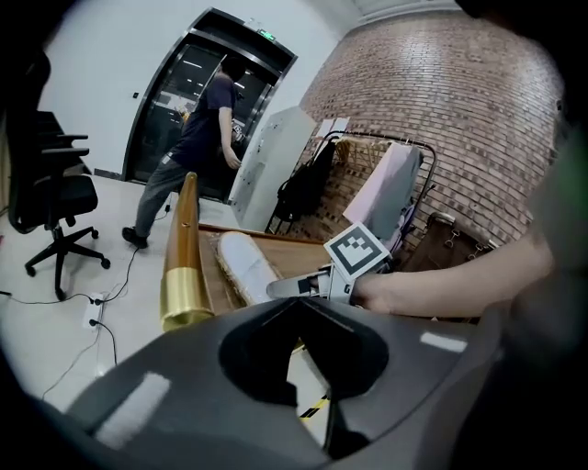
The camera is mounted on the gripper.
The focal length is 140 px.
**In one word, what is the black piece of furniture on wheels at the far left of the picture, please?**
Chair

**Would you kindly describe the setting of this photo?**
It is an indoor room with a pale floor, a dark-framed glass door and a clothes rack.

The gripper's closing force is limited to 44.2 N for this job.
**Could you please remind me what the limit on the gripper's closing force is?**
The gripper's closing force is limited to 44.2 N.

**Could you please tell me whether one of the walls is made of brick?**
Yes, it is.

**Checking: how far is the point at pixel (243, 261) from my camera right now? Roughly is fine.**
26 cm

